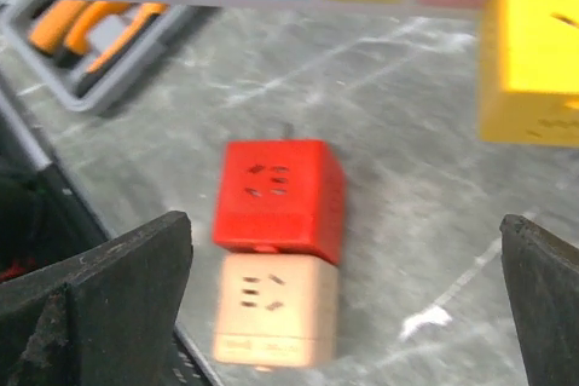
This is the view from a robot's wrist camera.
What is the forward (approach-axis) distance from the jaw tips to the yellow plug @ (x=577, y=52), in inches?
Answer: 2.4in.
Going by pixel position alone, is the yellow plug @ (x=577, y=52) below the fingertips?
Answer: No.
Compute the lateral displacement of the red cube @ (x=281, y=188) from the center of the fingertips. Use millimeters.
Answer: Left: 39mm.
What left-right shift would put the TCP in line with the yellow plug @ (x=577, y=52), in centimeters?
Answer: Right: 7.8cm.
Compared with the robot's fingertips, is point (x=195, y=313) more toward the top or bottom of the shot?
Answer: Bottom.
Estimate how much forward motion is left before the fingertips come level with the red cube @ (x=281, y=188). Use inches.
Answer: 3.5in.
